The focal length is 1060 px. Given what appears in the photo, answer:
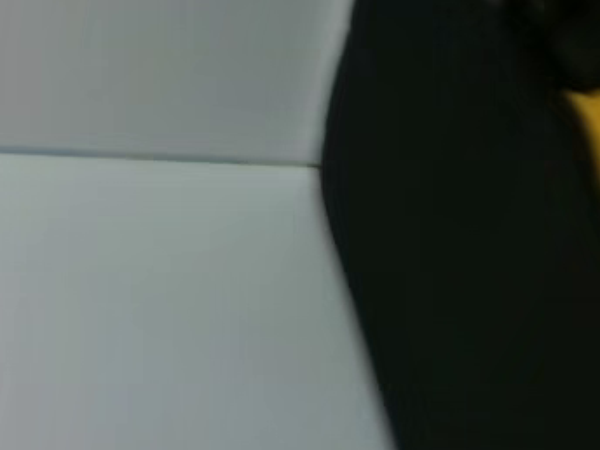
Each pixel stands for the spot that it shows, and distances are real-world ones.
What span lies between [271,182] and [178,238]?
0.088m

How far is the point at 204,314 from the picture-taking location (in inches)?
23.64

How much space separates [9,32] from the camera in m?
0.636

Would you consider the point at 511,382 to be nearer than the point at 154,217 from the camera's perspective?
Yes

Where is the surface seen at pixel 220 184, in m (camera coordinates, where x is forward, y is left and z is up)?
(0.694, 0.052, 0.027)

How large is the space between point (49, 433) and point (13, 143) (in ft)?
0.745

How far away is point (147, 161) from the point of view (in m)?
0.694

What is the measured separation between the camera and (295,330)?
0.604 meters

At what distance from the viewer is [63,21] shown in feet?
2.093

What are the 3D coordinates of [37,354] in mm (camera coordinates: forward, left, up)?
(554, 139, -69)

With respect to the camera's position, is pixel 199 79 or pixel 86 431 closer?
pixel 86 431

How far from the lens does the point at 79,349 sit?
0.561 m

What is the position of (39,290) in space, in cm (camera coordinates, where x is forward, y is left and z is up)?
(59.0, 14.7, -3.7)

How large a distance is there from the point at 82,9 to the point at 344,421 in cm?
29.0

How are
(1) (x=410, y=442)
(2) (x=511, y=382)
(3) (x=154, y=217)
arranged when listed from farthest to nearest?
(3) (x=154, y=217) → (1) (x=410, y=442) → (2) (x=511, y=382)

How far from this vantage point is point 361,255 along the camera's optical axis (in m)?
0.622

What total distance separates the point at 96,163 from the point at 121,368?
0.582 ft

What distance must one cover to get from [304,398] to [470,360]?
0.118 meters

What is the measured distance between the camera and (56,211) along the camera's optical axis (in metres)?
0.644

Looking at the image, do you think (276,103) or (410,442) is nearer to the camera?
(410,442)

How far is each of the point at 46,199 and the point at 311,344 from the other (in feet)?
0.627

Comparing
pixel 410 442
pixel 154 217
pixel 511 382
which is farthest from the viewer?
pixel 154 217

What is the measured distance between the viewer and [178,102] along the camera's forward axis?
2.215 feet
